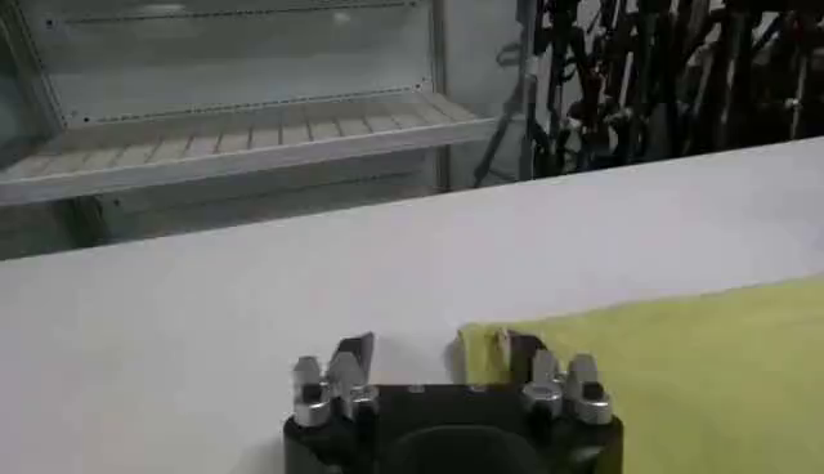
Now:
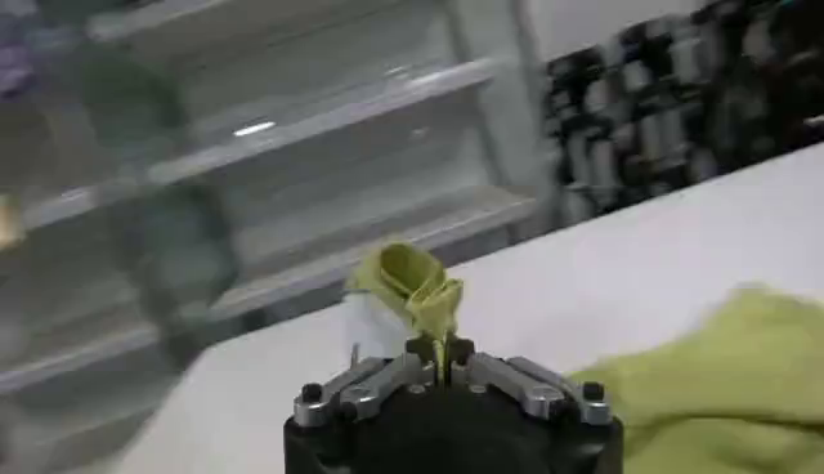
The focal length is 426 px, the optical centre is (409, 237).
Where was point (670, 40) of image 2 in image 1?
out of view
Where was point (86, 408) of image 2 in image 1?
out of view
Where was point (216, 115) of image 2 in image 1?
out of view
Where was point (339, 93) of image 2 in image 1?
out of view
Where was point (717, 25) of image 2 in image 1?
out of view
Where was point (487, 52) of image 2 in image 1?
out of view
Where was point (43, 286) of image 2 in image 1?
out of view
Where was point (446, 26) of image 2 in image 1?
out of view
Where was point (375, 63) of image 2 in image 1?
out of view
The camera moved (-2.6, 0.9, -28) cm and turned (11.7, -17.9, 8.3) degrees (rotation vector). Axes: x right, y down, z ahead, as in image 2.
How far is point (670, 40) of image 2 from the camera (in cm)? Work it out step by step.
Match in image 1: out of view, so can't triangulate
Estimated depth ~ 119.3 cm
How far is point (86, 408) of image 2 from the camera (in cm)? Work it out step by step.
Match in image 1: out of view, so can't triangulate
Estimated depth ~ 122.6 cm
